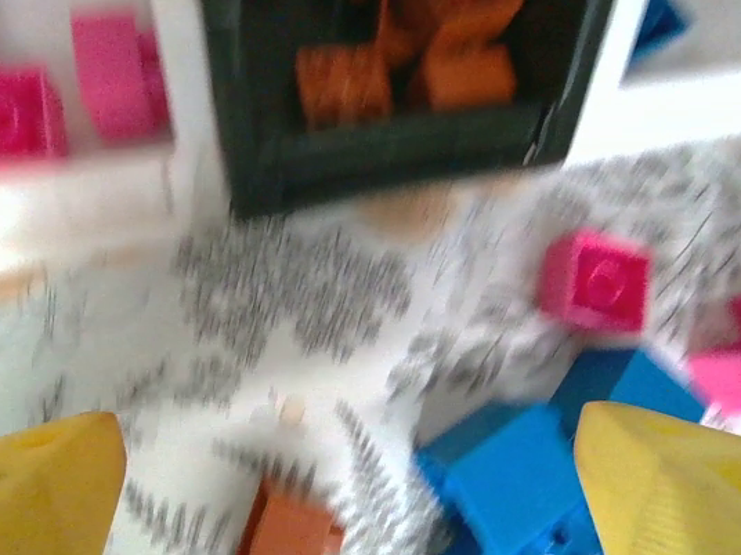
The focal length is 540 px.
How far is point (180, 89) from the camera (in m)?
0.14
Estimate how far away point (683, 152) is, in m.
0.24
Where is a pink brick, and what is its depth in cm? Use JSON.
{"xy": [736, 376], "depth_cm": 19.7}
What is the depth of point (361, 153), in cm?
16.8
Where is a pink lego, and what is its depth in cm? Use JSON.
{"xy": [593, 275], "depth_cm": 19.4}
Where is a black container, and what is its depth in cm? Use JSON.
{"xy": [284, 167], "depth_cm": 16.0}
